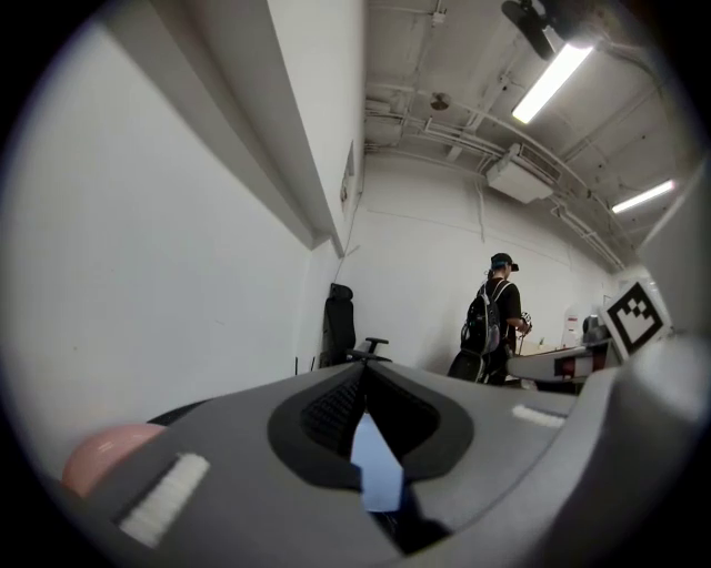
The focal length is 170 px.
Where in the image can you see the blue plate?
(371, 467)

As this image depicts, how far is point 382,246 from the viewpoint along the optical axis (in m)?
1.858

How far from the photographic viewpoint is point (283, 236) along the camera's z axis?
0.708m

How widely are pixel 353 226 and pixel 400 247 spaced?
0.592 m

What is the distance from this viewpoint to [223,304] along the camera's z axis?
0.393 meters

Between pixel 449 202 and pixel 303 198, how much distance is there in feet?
6.686

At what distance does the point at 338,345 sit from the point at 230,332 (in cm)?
103.1

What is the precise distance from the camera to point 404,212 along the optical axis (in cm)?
191.6

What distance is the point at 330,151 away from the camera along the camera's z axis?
612mm

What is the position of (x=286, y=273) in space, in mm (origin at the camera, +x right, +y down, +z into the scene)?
(-362, -32, 791)

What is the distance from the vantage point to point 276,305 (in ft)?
2.379

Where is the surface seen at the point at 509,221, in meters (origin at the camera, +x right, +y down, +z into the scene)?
(2.380, -0.927, 2.007)

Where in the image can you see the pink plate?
[106, 455]

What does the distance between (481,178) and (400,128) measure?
1544 millimetres

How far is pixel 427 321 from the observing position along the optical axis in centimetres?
178.7

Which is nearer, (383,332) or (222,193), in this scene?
(222,193)

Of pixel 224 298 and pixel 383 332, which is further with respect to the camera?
pixel 383 332

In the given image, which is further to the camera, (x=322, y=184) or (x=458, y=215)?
(x=458, y=215)

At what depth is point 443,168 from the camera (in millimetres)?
2004
